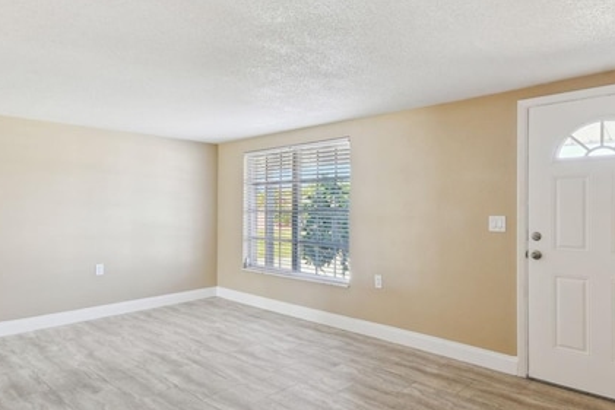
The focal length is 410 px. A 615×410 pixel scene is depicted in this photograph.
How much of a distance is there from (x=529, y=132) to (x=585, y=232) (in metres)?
0.88

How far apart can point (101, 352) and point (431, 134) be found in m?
3.69

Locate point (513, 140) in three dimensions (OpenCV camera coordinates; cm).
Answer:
(169, -52, 325)

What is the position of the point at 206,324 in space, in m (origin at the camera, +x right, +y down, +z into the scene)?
(-1.14, 1.38, 4.74)

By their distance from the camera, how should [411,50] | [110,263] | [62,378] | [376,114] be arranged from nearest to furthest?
1. [411,50]
2. [62,378]
3. [376,114]
4. [110,263]

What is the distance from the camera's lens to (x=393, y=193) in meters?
4.11

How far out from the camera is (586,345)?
9.28 ft

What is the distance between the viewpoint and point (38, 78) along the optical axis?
321 centimetres

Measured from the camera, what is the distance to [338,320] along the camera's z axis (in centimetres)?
454

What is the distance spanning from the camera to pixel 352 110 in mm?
4051

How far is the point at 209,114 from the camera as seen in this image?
4.29 metres

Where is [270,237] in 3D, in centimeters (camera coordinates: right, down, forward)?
(-48, 44, 555)

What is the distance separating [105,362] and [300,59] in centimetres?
303

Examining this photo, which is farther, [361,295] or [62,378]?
[361,295]

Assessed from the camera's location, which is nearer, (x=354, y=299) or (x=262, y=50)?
(x=262, y=50)

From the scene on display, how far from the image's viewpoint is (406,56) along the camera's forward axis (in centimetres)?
261

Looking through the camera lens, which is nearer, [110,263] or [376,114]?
[376,114]

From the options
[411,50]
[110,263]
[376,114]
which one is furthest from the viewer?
[110,263]

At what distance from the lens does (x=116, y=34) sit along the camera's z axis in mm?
2402

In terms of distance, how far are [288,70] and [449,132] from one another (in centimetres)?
163

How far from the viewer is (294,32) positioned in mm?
2309

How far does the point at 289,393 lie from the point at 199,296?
338 centimetres

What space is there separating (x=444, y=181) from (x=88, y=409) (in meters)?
3.28
